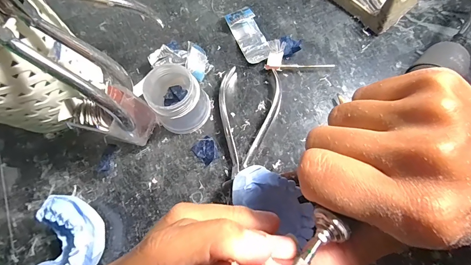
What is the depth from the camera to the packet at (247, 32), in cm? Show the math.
Opposite edges: (237, 11), (261, 61)
True span across the view: about 5.3 cm
Apparent span = sqrt((261 - 237)^2 + (61 - 11)^2) = 55 px
Focal length: about 280 px
Depth = focal length * true span / apparent span = 280 * 5.3 / 55 = 27.0 cm
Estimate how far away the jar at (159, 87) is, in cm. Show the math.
Opposite edges: (153, 68), (197, 130)
True span across the view: about 6.1 cm
Apparent span = sqrt((197 - 153)^2 + (130 - 68)^2) = 76 px
Depth = focal length * true span / apparent span = 280 * 6.1 / 76 = 22.5 cm
